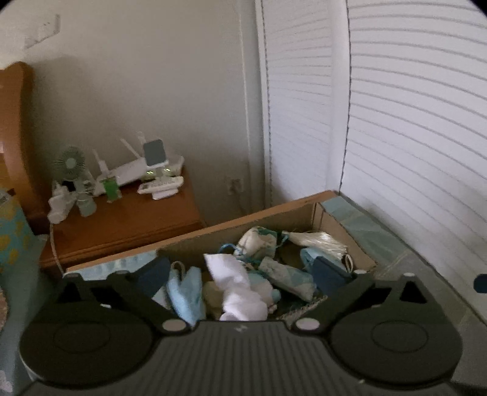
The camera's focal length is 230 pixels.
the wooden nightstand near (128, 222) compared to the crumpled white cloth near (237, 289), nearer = the crumpled white cloth
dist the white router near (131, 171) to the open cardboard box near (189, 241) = 54.4 cm
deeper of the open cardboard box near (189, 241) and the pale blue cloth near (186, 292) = the open cardboard box
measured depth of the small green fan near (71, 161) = 50.2 cm
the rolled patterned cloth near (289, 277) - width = 3.0 cm
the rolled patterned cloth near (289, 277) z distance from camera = 25.0 cm
